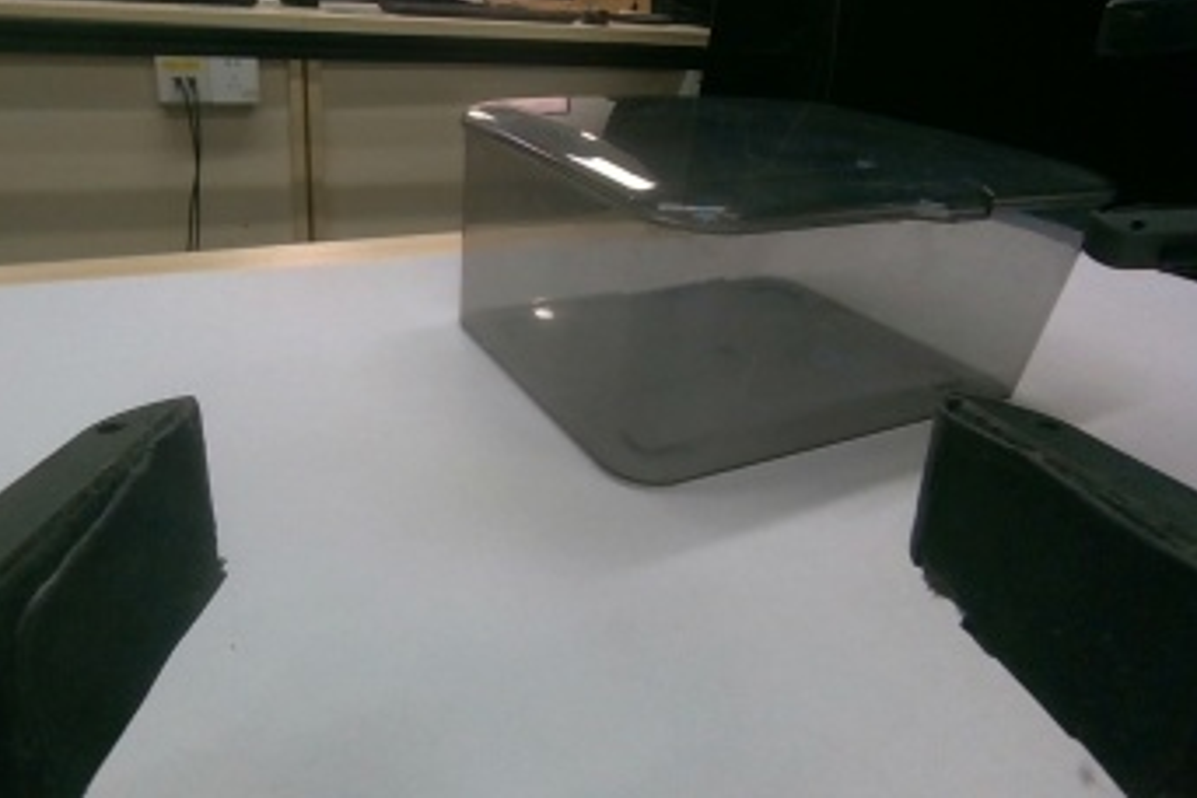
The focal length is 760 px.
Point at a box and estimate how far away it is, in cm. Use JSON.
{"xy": [761, 271], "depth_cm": 23.9}
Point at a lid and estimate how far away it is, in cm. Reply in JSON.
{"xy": [719, 162], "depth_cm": 26.6}
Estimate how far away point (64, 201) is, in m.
1.323
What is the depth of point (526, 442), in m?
0.291
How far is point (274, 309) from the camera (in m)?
0.380
